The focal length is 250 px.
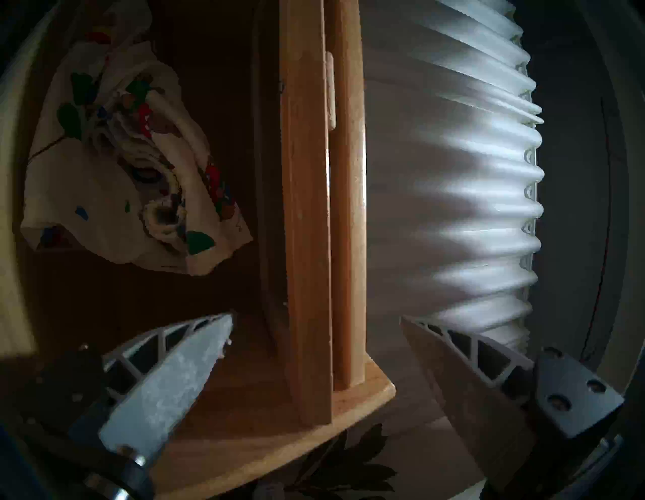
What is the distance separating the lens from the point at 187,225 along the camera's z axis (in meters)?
0.15

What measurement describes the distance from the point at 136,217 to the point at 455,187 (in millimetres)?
1391

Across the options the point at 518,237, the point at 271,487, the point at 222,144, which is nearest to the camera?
the point at 222,144

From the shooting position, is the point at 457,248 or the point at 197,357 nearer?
the point at 197,357

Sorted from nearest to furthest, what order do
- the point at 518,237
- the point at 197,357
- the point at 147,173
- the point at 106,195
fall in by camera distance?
the point at 197,357, the point at 106,195, the point at 147,173, the point at 518,237

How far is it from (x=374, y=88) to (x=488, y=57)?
85.3 cm

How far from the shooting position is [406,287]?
1.20m

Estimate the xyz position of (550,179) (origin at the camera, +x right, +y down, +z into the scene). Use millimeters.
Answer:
(1497, -444, 1325)

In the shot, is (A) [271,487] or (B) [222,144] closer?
(B) [222,144]

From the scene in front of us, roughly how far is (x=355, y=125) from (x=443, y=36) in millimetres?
1477

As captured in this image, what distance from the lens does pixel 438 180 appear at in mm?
1180

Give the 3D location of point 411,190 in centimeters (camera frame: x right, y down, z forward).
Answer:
(44.0, -26.9, 113.8)

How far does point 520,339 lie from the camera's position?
1.52 m

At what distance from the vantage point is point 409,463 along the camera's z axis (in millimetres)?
1138

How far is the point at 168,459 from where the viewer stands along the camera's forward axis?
0.10 metres

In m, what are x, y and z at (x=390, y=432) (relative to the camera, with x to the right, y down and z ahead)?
(0.420, 1.080, 1.300)

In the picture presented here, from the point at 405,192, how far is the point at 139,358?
1195 millimetres

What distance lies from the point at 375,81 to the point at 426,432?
1.95m

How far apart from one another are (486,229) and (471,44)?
1.06 m

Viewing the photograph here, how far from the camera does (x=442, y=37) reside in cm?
103.6

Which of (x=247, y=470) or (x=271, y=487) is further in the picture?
(x=271, y=487)

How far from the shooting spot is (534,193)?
139.5cm

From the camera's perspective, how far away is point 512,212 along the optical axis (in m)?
1.36
